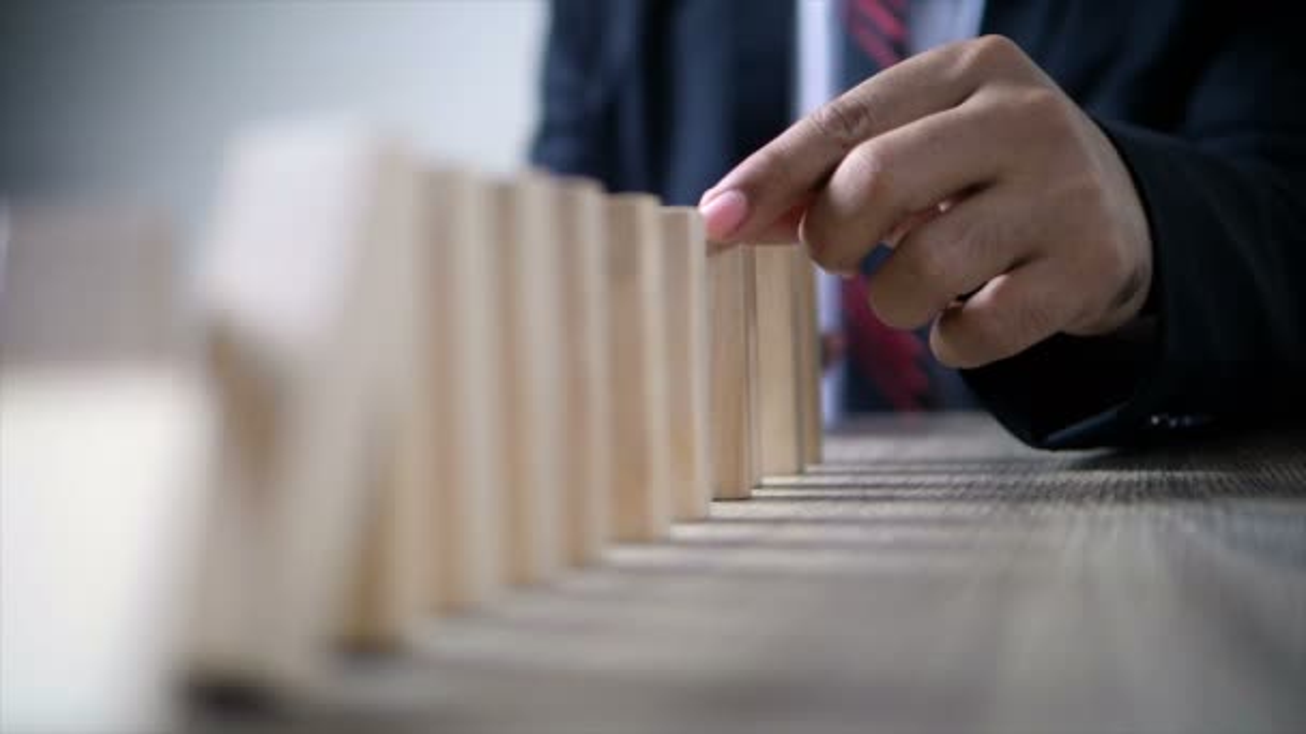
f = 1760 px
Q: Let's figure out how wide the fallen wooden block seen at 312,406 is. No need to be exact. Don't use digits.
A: Three centimetres
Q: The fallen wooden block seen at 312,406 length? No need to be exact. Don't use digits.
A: Seven centimetres
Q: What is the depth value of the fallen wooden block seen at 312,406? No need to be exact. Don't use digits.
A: Twenty-two centimetres
